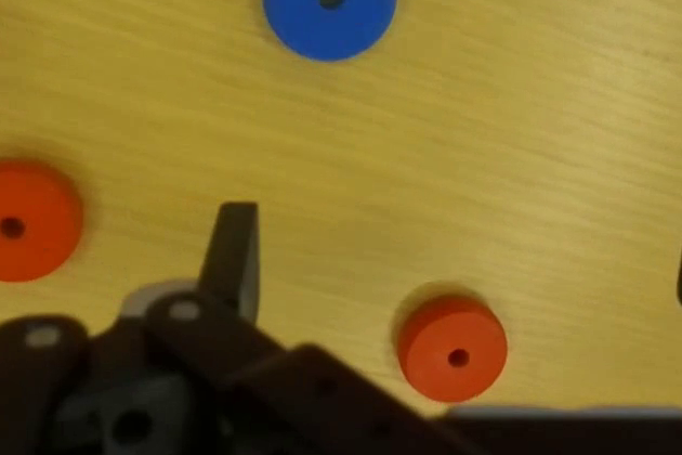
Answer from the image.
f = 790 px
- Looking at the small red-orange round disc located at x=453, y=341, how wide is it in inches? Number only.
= 1.4
